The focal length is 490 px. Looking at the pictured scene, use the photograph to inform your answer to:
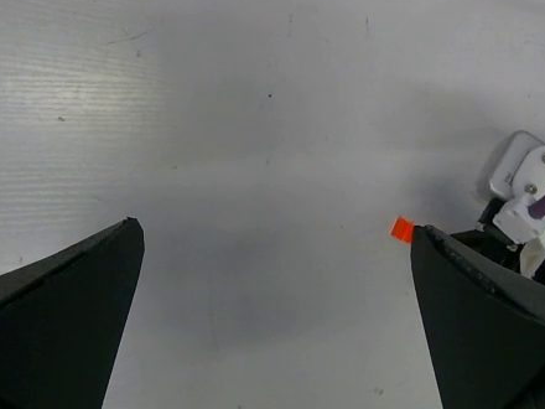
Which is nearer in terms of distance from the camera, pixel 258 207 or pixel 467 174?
pixel 258 207

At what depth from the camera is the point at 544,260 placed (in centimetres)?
28.8

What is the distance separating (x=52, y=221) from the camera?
1.044 ft

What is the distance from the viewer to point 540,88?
429mm

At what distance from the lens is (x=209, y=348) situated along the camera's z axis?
0.360 meters

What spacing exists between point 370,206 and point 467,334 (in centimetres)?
28.8

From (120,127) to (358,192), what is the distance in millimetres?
184

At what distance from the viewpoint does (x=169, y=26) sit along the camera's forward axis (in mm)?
326

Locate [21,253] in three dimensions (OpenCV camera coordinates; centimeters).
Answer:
(-15.9, 3.1, 31.5)

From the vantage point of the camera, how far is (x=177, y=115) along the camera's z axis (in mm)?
334

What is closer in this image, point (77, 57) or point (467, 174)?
point (77, 57)

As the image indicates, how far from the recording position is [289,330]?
0.378 m

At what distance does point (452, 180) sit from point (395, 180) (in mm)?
57

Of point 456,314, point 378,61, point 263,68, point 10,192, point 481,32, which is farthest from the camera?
point 481,32

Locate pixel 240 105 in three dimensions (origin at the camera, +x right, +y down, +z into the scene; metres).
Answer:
(-0.023, -0.071, 0.347)

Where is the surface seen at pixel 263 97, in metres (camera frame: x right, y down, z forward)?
(-0.007, -0.078, 0.351)

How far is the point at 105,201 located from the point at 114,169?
0.87 inches

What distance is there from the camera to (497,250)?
294 millimetres

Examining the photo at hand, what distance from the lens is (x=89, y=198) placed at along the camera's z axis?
32.4 centimetres

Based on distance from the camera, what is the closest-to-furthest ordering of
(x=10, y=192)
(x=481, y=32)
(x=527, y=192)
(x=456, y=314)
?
(x=456, y=314)
(x=527, y=192)
(x=10, y=192)
(x=481, y=32)

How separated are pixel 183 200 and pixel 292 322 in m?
0.127

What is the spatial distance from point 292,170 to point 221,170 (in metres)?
0.055

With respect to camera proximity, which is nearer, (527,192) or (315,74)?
(527,192)
